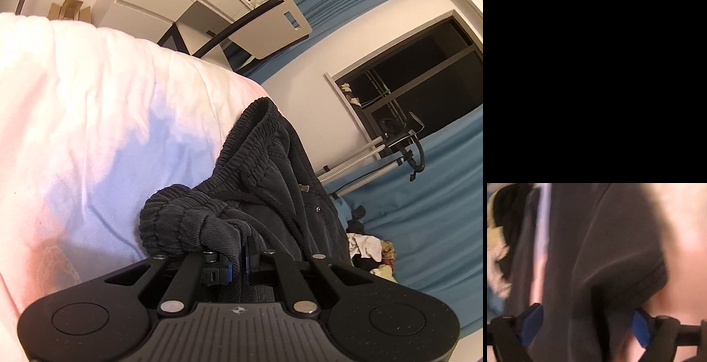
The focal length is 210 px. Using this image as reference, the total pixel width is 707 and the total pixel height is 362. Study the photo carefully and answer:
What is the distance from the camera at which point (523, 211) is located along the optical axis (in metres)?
0.923

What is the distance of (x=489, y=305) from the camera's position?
1.380 m

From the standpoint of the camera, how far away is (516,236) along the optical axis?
90.0 centimetres

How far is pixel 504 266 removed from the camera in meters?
1.026

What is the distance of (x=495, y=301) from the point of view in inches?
50.84
